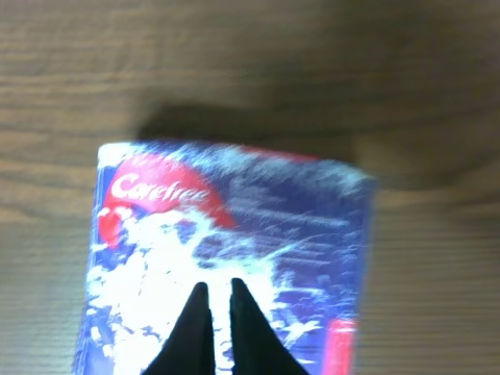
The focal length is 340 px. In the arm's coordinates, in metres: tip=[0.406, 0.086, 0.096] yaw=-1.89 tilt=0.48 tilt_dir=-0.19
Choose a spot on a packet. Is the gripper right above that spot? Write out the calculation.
Packet: at (216, 213)
Spot straight below the gripper: (217, 278)
Error right in the image ≈ 0.000 m
Error up in the image ≈ 0.026 m
Image right, in the arm's axes = (cos(yaw), sin(yaw)) = (cos(-1.89), sin(-1.89)) = (-0.314, -0.949)
Image up, in the arm's axes = (-sin(yaw), cos(yaw)) = (0.949, -0.314)
Move = error right × image right + error up × image up = 0.000 × (-0.314, -0.949) + 0.026 × (0.949, -0.314) = (0.025, -0.008) m
New position = tip + move = (0.406, 0.086) + (0.025, -0.008) = (0.431, 0.078) m
Length of the move = √(0.025² + (-0.008)²) = 0.026 m
Lined up (within 0.02 m)? 0.026 ≥ 0.02, so no
